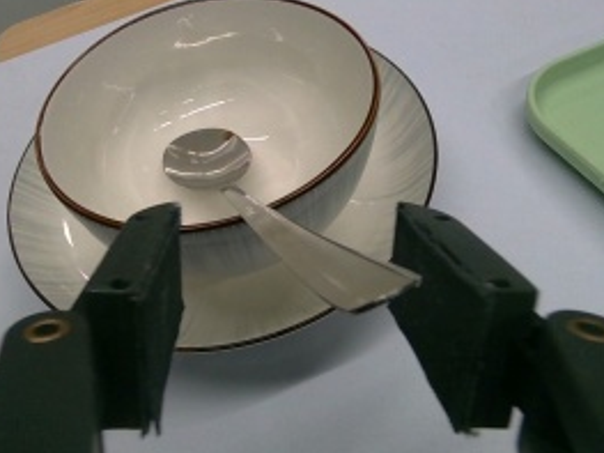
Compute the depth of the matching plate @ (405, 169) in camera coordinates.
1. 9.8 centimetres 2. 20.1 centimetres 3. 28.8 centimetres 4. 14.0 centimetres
2.
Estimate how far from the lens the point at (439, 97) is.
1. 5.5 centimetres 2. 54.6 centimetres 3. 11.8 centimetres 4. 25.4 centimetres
4.
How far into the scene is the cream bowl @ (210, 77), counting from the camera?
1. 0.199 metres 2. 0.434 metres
1.
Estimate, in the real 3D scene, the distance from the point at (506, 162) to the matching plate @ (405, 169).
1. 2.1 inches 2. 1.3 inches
1.
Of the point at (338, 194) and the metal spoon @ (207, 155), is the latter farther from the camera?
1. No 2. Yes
2.
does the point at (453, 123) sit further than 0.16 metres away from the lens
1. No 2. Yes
2.
